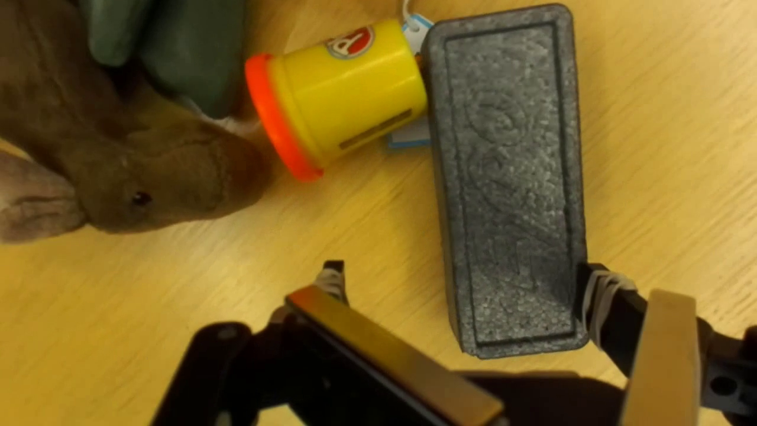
Question: From where this photo was taken, how far away is the orange-lidded yellow cylindrical tub?
a. 14.5cm
b. 7.1cm
Answer: a.

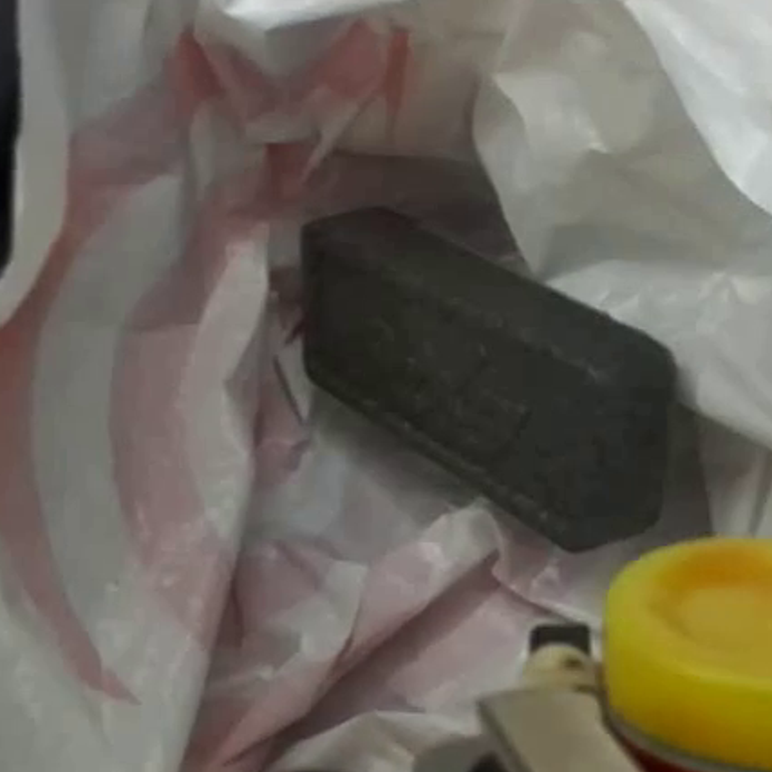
Question: From where this photo was taken, how far away is the dark grey block?
a. 55.7cm
b. 33.1cm
c. 19.7cm
d. 11.7cm
Answer: b.

